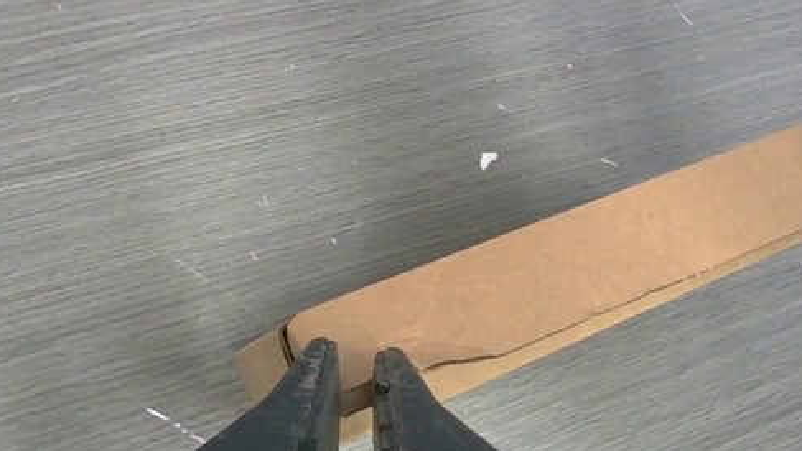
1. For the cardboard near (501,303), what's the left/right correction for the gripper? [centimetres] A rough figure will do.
3 to the right
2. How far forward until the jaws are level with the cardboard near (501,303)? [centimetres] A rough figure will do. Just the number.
2
